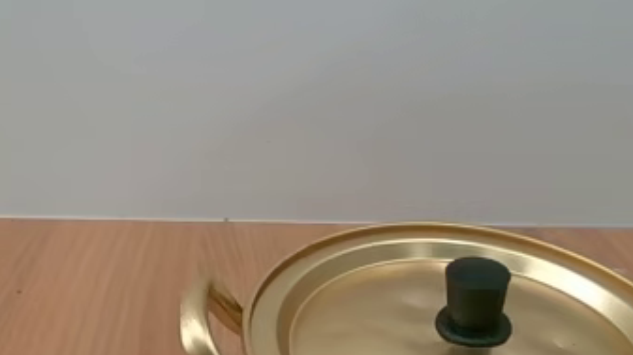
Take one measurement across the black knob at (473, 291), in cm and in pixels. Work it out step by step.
Actual size: about 3.2 cm
Edges: (473, 258), (473, 346)
Size in pixels = 346 - 258 = 88 px
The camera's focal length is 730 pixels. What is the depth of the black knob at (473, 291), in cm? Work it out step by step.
Distance from the camera = focal length * actual size / size in pixels = 730 * 3.2 / 88 = 26.5 cm
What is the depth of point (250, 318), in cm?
28.3
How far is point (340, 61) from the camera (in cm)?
45.8
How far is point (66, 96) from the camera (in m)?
0.468
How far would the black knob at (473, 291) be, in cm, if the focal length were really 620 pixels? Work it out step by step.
Distance from the camera = focal length * actual size / size in pixels = 620 * 3.2 / 88 = 22.5 cm
